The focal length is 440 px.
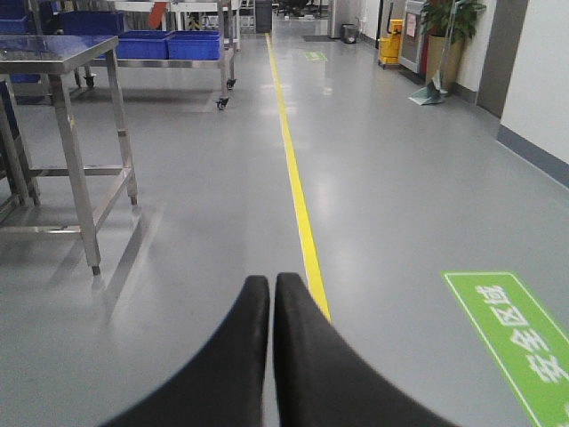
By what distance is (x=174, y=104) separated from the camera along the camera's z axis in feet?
12.36

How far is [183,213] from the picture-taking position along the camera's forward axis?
2076 millimetres

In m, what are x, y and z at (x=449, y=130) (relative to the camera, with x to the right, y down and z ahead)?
(1.281, -0.464, 3.260)

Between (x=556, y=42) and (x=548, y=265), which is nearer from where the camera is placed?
(x=548, y=265)

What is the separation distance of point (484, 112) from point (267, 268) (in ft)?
9.38

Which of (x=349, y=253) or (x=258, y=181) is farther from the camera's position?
(x=258, y=181)

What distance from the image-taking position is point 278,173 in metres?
2.51

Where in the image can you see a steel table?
(62,53)

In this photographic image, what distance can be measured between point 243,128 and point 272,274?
1.78m

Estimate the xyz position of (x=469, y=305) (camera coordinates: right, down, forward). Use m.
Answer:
(0.665, 0.383, 1.519)

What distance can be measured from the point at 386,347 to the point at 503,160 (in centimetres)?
190.2

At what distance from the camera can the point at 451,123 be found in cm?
342.4

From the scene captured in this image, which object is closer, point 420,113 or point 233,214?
point 233,214

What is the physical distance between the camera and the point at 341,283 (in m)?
1.61

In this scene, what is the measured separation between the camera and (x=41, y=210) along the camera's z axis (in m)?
2.08

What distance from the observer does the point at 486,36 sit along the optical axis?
12.161 feet

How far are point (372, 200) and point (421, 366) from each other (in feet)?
3.46

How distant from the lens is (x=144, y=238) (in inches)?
73.45
